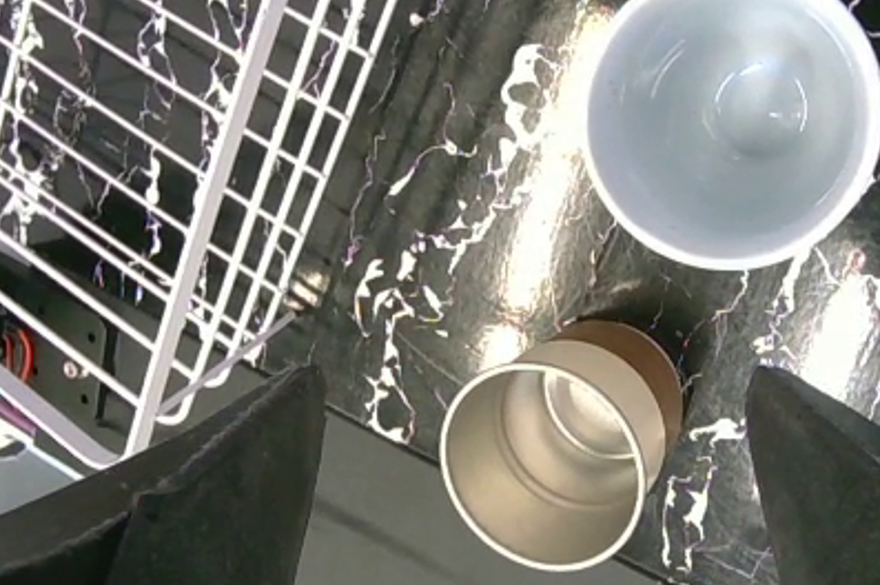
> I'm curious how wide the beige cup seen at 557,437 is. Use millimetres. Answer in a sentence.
A grasp on the beige cup seen at 557,437 requires a jaw opening of about 75 mm.
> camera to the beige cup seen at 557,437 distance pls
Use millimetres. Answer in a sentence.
The beige cup seen at 557,437 lies at roughly 374 mm from the camera.
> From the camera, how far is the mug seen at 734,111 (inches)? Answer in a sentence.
The range from the camera to the mug seen at 734,111 is 12.4 in.
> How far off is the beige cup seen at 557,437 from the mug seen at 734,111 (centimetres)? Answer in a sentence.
Measured point to point, the mug seen at 734,111 and the beige cup seen at 557,437 are 15.6 cm apart.
